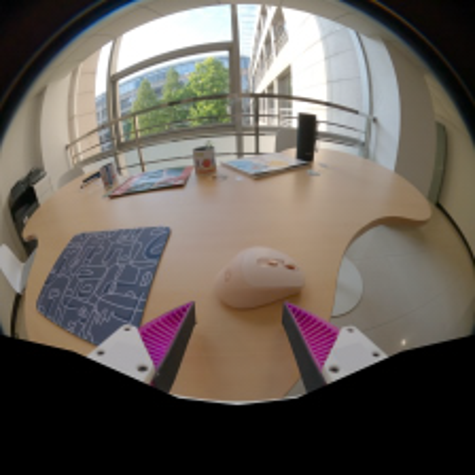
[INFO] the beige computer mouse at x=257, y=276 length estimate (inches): 4.0
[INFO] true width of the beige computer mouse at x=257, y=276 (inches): 2.5
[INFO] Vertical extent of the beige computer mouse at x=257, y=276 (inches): 1.9
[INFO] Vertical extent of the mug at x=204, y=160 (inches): 3.2
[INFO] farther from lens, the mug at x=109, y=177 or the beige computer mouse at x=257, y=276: mug
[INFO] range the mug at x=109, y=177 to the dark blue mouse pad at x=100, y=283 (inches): 22.9
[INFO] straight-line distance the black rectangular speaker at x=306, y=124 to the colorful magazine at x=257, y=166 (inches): 11.8
